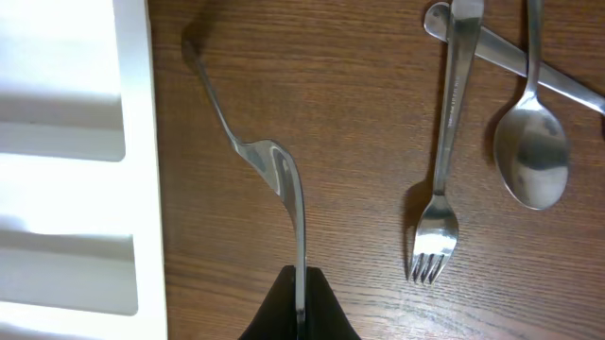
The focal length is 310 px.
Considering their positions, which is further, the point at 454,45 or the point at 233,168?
the point at 233,168

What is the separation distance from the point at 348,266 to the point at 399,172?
7.8 cm

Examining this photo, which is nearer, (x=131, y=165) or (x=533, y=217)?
(x=131, y=165)

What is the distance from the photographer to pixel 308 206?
217mm

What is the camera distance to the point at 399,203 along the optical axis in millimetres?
209

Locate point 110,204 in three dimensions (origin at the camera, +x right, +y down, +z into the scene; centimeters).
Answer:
(-14.3, 2.7, 22.9)

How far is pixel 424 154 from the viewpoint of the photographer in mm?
201

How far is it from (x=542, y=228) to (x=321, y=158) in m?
0.155

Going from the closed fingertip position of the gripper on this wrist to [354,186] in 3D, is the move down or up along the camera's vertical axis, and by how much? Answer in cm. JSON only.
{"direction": "up", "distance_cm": 2.3}

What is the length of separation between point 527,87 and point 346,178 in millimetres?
124

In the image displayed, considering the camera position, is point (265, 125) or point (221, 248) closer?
point (265, 125)

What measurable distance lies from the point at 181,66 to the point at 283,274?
17.0 cm

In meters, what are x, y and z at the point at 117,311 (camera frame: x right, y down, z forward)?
(-0.118, 0.092, 0.197)

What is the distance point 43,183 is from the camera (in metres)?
0.231

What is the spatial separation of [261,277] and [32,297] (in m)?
0.155

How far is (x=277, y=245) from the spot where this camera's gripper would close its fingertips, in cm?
13.3

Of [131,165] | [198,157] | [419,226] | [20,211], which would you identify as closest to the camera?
[131,165]

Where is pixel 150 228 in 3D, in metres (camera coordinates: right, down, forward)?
(-0.086, 0.034, 0.177)

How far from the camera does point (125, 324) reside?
0.195 metres

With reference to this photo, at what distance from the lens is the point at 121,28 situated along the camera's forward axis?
0.153m

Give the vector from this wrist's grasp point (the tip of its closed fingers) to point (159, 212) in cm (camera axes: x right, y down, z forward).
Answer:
(-8.0, -1.0, 8.1)

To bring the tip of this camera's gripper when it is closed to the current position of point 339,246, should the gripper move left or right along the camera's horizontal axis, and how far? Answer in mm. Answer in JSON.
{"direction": "right", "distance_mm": 29}

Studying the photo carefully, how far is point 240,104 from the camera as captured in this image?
0.674 ft

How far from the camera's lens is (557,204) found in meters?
0.199

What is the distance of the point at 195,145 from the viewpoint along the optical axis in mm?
215

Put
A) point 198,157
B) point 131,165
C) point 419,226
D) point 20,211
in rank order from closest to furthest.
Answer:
point 131,165 → point 419,226 → point 198,157 → point 20,211

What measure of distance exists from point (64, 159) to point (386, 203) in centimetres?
20.0
